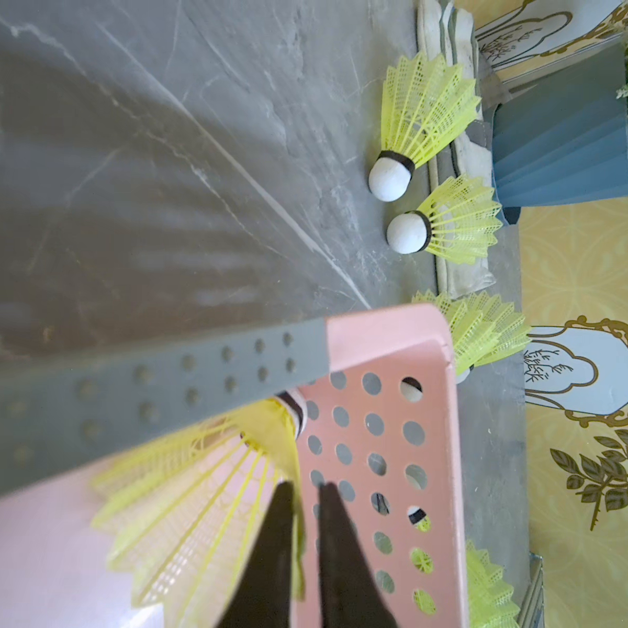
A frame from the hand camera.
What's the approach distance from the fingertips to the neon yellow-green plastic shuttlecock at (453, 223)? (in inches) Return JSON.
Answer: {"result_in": 7.2}
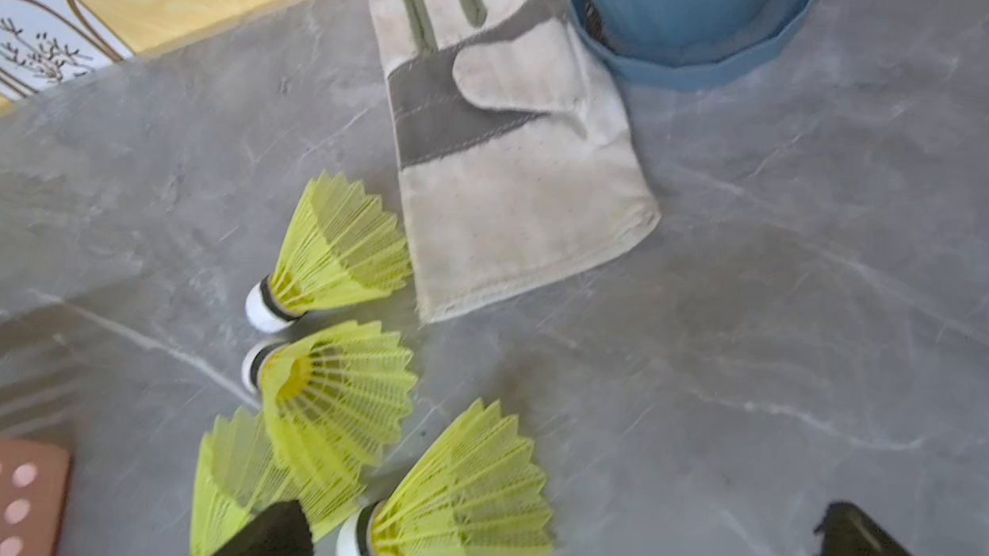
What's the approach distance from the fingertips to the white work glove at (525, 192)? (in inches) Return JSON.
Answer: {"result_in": 7.8}
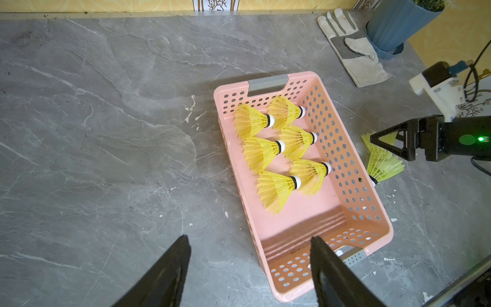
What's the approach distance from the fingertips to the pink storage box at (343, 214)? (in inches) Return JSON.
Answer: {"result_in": 7.3}
